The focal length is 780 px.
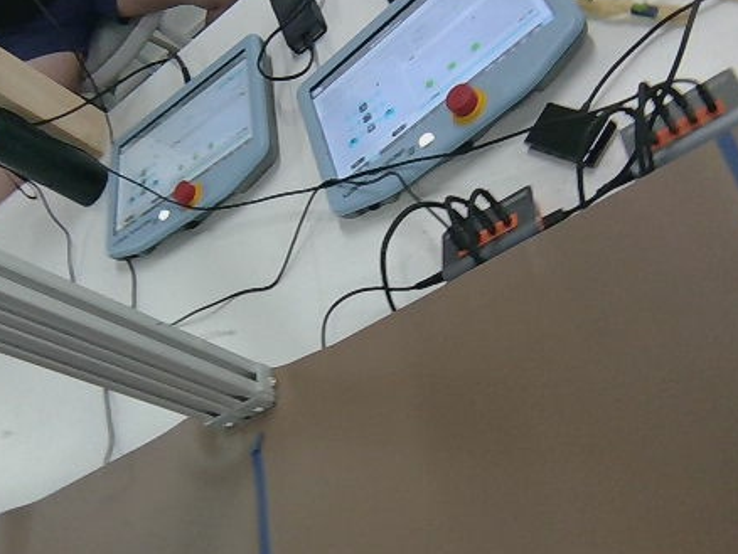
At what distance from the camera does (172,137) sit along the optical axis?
103.5cm

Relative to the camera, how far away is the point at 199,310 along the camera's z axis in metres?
0.896

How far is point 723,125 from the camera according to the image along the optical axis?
573mm

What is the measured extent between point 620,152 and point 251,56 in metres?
0.530

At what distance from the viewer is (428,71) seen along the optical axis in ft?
2.587

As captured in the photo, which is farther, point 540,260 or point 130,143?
point 130,143

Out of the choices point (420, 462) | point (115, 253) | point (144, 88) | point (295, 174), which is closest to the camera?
point (420, 462)

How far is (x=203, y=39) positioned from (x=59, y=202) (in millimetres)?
337

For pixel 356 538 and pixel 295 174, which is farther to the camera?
pixel 295 174

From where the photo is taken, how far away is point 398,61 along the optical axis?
82.2cm

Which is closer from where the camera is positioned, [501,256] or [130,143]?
[501,256]

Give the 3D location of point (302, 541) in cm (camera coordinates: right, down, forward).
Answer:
(-4.8, 19.0, 55.4)

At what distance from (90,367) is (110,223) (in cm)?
54.1

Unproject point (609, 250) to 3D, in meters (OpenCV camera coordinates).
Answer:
(0.156, -0.017, 0.509)

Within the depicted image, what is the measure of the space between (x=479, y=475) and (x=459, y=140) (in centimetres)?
34.1

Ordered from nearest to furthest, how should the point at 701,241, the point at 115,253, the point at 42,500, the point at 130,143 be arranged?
1. the point at 701,241
2. the point at 42,500
3. the point at 115,253
4. the point at 130,143

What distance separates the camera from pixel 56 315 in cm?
48.5

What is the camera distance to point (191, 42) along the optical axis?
116.7cm

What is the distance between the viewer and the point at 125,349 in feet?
1.742

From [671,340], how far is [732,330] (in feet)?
0.110

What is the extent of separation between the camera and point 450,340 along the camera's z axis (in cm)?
55.1

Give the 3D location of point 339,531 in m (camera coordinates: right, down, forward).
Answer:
(-0.021, 0.178, 0.539)

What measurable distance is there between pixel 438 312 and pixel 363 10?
507mm
